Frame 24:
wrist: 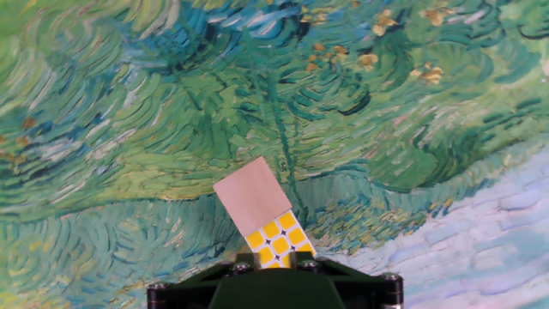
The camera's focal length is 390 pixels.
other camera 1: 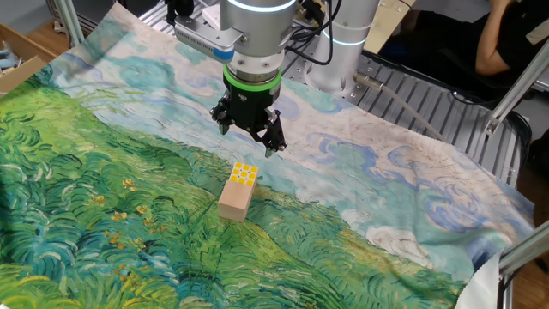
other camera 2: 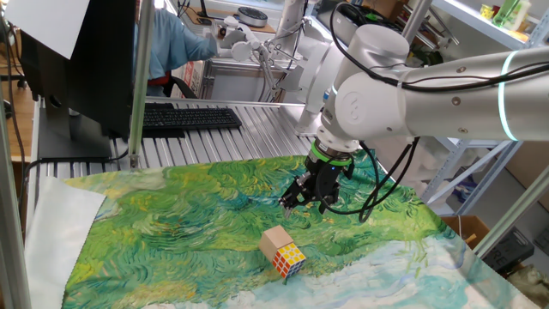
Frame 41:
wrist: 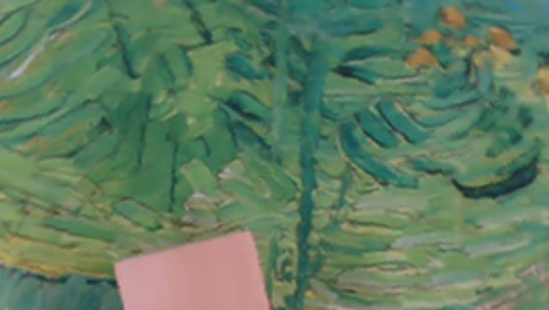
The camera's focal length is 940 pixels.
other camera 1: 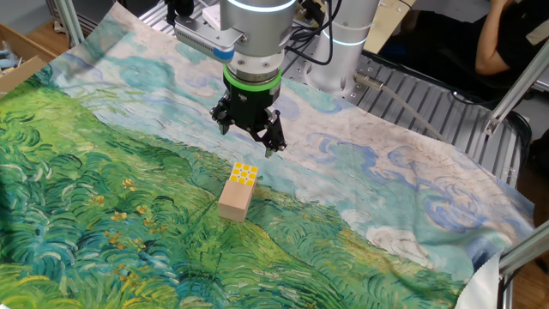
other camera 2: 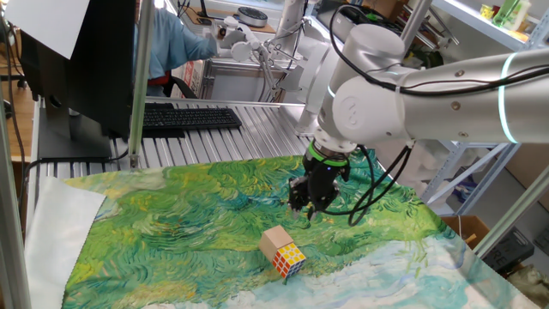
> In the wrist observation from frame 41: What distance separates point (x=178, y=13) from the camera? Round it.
0.45 metres
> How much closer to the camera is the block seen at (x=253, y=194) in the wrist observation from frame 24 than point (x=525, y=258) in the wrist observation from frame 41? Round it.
0.07 metres
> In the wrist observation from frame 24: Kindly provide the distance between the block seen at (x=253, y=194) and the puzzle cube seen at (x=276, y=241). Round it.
0.05 metres
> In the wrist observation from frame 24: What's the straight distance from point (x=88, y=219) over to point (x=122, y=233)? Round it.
0.04 metres
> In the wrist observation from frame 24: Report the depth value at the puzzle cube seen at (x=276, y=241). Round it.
0.39 metres
